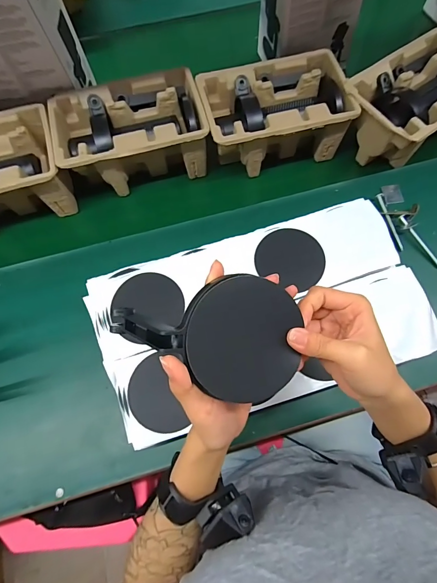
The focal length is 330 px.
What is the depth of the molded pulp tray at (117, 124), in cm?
54.1
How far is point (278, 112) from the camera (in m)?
0.501
